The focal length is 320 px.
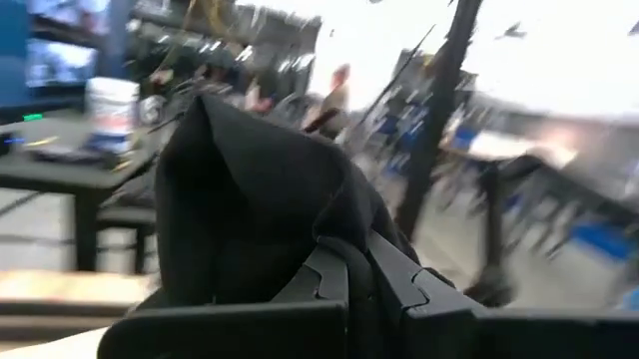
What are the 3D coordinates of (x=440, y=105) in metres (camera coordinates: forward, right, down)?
(0.523, 0.193, -0.126)

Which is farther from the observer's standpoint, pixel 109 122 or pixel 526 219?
pixel 526 219

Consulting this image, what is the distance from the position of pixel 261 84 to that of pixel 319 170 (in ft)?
13.58

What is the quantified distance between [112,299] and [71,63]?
687 mm

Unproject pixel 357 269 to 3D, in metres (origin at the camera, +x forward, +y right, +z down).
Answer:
(0.082, 0.009, 0.022)

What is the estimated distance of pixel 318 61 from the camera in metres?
4.01

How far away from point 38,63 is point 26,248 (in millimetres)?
2026

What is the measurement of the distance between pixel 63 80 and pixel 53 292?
587 millimetres

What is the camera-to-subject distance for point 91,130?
906 millimetres

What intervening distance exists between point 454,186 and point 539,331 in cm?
512.8

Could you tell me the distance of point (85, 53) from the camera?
3.081 feet

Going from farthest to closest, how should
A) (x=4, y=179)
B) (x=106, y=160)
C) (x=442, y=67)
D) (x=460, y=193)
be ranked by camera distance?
1. (x=460, y=193)
2. (x=106, y=160)
3. (x=4, y=179)
4. (x=442, y=67)

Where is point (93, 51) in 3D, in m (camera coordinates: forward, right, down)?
(0.979, -0.701, -0.403)

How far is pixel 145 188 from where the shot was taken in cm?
89.9

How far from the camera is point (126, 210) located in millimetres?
825

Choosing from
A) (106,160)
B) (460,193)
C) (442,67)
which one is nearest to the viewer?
(442,67)

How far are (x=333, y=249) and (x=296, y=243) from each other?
0.106 feet

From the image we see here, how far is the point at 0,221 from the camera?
92.03 inches

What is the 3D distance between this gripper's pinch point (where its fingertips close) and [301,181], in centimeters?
2.6

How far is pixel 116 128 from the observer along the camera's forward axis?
3.036 ft

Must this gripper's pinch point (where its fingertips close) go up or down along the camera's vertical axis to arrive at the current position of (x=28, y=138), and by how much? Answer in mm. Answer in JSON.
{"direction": "up", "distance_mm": 139}

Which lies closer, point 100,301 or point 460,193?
point 100,301

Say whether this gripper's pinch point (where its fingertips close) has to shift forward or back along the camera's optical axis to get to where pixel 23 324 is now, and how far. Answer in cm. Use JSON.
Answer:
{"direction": "forward", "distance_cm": 39.0}

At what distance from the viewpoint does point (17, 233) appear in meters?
2.25

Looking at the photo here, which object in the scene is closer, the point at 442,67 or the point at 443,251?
the point at 442,67

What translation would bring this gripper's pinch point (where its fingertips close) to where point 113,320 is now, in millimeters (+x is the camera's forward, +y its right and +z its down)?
(433, -364, 215)

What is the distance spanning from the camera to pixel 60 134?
958mm
